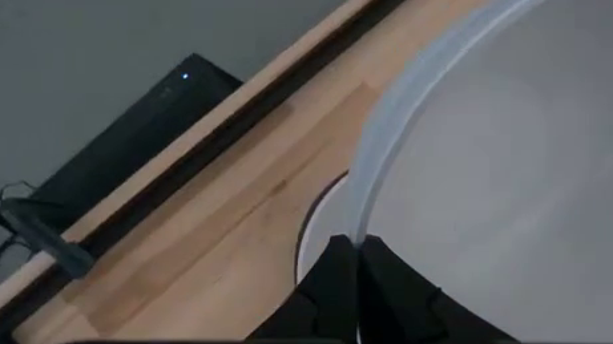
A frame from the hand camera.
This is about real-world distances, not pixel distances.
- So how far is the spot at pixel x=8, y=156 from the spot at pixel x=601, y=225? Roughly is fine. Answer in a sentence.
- Measured point to point, the spot at pixel x=8, y=156 and the spot at pixel x=601, y=225 are 1.5 m apart.
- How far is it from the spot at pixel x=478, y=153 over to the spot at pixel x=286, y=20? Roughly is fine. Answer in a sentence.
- The spot at pixel x=286, y=20 lies at a distance from the spot at pixel x=478, y=153 of about 1.3 m.
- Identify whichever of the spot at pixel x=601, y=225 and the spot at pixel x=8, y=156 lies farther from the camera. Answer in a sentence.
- Of the spot at pixel x=601, y=225 and the spot at pixel x=8, y=156, the camera is farther from the spot at pixel x=8, y=156.
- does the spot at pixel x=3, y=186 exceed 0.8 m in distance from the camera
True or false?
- true
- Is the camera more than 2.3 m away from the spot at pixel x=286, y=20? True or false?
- false
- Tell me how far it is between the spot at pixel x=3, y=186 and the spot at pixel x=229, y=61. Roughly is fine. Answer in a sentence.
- The estimated distance from the spot at pixel x=229, y=61 to the spot at pixel x=3, y=186 is 0.7 m.
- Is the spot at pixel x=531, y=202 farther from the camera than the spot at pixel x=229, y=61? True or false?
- false
